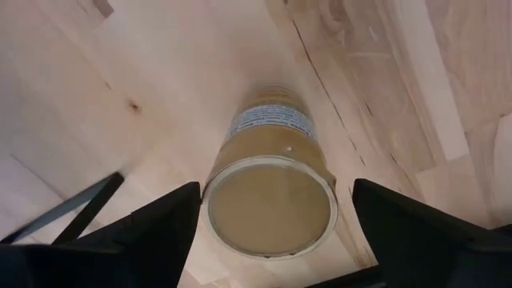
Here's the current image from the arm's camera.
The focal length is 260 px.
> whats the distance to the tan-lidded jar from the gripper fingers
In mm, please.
11 millimeters
